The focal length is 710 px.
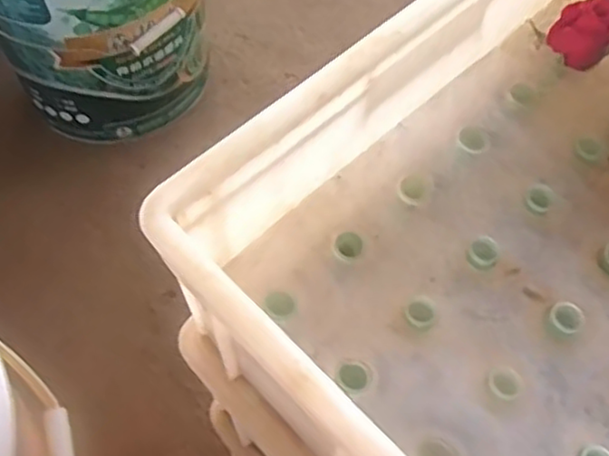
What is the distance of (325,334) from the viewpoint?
398mm

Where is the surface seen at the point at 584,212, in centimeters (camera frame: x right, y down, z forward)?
(17.5, -1.1, 45.2)

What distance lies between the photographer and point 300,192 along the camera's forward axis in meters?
0.43

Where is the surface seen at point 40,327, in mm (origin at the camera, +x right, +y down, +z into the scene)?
(-310, 115, 828)

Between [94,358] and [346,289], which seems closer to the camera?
[346,289]

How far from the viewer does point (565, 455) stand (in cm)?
37.3

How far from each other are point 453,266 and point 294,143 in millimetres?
125

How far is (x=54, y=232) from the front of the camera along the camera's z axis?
0.89 metres

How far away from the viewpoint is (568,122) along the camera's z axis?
487mm

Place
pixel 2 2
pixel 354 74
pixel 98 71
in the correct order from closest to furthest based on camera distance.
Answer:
pixel 354 74, pixel 2 2, pixel 98 71

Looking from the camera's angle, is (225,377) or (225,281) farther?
(225,377)

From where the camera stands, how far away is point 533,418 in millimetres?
382

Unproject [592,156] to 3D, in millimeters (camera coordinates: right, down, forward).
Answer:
(191, -49, 477)

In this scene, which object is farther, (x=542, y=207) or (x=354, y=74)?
(x=542, y=207)

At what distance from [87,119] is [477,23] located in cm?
59.1

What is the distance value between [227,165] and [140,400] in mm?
481

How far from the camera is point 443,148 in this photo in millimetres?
461

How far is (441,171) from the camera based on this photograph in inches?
17.91

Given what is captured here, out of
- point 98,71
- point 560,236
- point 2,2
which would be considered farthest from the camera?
point 98,71

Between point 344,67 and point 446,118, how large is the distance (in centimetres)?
11.0

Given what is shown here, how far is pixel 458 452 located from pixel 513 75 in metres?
0.27

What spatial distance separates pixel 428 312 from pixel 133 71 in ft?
1.88

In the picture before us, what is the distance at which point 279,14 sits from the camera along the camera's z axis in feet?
3.50
